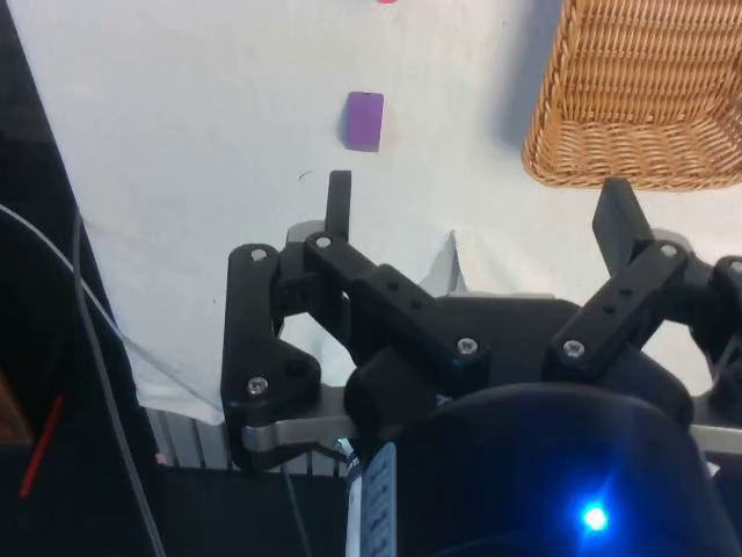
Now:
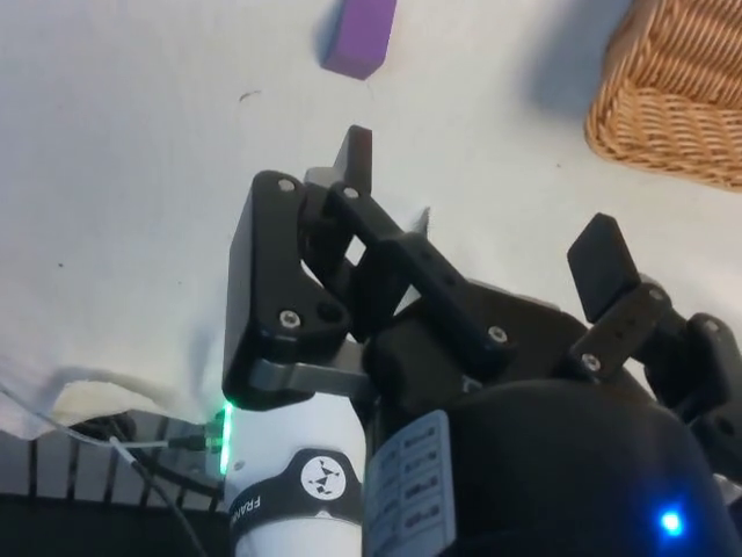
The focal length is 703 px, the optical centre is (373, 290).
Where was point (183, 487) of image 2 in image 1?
[336, 460]
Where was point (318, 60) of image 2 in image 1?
[344, 145]
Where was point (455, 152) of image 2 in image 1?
[461, 189]
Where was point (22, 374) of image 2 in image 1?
[205, 378]
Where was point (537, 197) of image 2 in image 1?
[538, 211]
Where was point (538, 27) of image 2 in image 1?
[492, 95]
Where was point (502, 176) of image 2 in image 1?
[504, 200]
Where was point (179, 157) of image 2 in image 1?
[270, 221]
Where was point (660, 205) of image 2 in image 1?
[648, 202]
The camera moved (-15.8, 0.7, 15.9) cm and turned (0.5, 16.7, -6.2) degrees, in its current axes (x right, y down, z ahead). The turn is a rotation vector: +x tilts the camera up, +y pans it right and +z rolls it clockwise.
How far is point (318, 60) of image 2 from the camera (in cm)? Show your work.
In image 1: (344, 145)
Lens distortion: small
Without the rotation = (344, 145) rotated by (-0.5, -16.7, 6.2) degrees = (148, 130)
Parallax in x = 148 − 318 = -170 px
Pixels from centre = 148 − 373 = -225 px
Depth = (focal length × move right − pixels from centre × move ahead) / parallax = (703 × (-15.8) − (-225) × 15.9) / (-170) = (-11107.4 − (-3577.5)) / (-170) = -7529.9 / (-170) = 44.3 cm
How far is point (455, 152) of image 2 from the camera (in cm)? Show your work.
In image 1: (461, 189)
Lens distortion: small
Without the rotation = (461, 189) rotated by (-0.5, -16.7, 6.2) degrees = (265, 194)
Parallax in x = 265 − 455 = -190 px
Pixels from centre = 265 − 373 = -108 px
Depth = (focal length × move right − pixels from centre × move ahead) / parallax = (703 × (-15.8) − (-108) × 15.9) / (-190) = (-11107.4 − (-1717.2)) / (-190) = -9390.2 / (-190) = 49.4 cm
